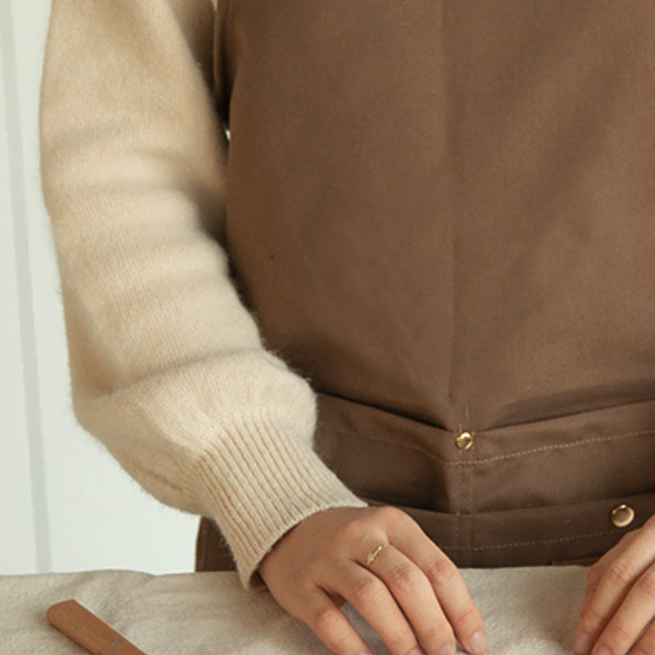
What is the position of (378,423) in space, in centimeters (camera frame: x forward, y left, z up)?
(116, -3, -6)

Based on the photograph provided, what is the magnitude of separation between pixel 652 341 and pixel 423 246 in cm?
15

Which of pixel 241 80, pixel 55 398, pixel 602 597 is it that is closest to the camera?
pixel 602 597

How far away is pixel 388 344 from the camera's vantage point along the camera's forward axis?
1139 mm

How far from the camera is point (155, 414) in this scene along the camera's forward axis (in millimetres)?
1110

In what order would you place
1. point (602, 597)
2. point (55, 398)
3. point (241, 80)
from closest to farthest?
1. point (602, 597)
2. point (241, 80)
3. point (55, 398)

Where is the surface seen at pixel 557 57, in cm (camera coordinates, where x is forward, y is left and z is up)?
(108, -13, 15)

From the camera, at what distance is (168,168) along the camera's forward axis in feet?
3.91

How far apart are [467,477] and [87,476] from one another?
1.13 metres

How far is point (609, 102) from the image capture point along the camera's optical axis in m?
1.09

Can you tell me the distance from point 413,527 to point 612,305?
200 mm

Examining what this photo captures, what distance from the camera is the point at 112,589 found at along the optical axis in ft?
3.45

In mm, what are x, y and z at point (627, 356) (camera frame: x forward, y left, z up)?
(1144, -181, -18)

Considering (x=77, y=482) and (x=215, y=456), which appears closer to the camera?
(x=215, y=456)

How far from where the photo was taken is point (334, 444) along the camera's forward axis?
1.18 meters

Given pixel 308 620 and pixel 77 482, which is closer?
pixel 308 620

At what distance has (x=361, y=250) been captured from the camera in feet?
3.69

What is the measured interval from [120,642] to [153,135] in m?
0.34

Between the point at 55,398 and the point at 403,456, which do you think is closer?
the point at 403,456

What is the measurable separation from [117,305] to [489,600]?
0.30 m

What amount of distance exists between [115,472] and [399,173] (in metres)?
1.17

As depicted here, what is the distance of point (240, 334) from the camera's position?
3.75ft

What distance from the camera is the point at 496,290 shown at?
1.12m
